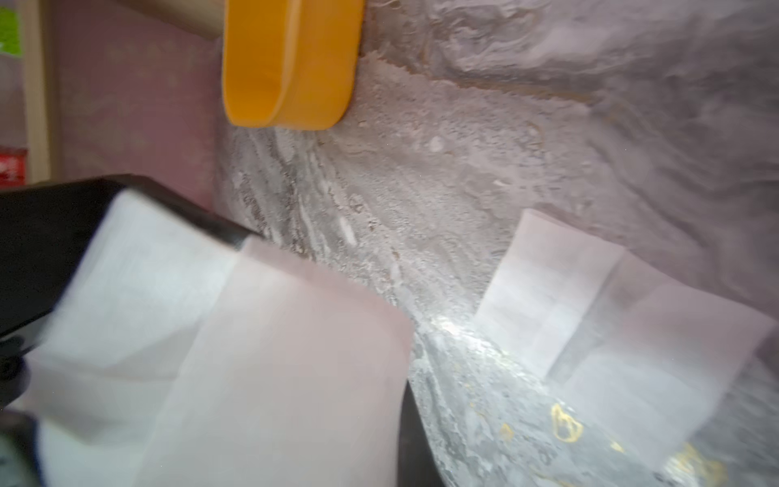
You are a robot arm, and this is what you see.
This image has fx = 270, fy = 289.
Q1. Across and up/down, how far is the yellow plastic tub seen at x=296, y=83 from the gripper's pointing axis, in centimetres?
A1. left 7.0cm, then up 9.3cm

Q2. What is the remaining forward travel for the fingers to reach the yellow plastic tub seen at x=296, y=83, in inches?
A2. 6.4in

